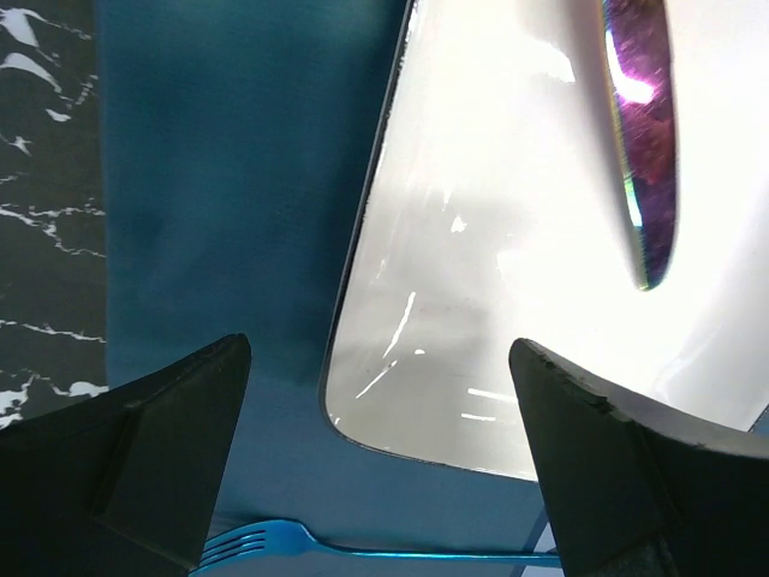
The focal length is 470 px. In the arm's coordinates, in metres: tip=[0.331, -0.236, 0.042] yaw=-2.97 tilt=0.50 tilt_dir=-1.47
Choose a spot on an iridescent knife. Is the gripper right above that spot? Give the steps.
Iridescent knife: at (637, 23)
Where the gripper would land: (379, 345)
Gap right in the picture ~ 0.065 m
Gap up in the picture ~ 0.094 m
Picture right, in the arm's axes = (cos(yaw), sin(yaw)) = (cos(-2.97), sin(-2.97)) = (-0.985, -0.171)
Picture up, in the arm's axes = (-sin(yaw), cos(yaw)) = (0.171, -0.985)
Move = gap right * picture right + gap up * picture up = 0.065 * (-0.985, -0.171) + 0.094 * (0.171, -0.985) = (-0.048, -0.104) m
New position = tip + move = (0.331, -0.236) + (-0.048, -0.104) = (0.283, -0.340) m
Distance to move = sqrt((-0.048)**2 + (-0.104)**2) = 0.115 m
Lined up (within 0.02 m)? 0.115 >= 0.02, so no
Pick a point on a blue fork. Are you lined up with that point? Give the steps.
Blue fork: at (279, 537)
Where the gripper would land: (379, 345)
Gap right in the picture ~ -0.045 m
Gap up in the picture ~ -0.116 m
Picture right, in the arm's axes = (cos(yaw), sin(yaw)) = (cos(-2.97), sin(-2.97)) = (-0.985, -0.171)
Picture up, in the arm's axes = (-sin(yaw), cos(yaw)) = (0.171, -0.985)
Move = gap right * picture right + gap up * picture up = -0.045 * (-0.985, -0.171) + (-0.116) * (0.171, -0.985) = (0.024, 0.122) m
New position = tip + move = (0.331, -0.236) + (0.024, 0.122) = (0.355, -0.114) m
Distance to move = sqrt(0.024**2 + 0.122**2) = 0.124 m
Lined up (within 0.02 m)? 0.124 >= 0.02, so no
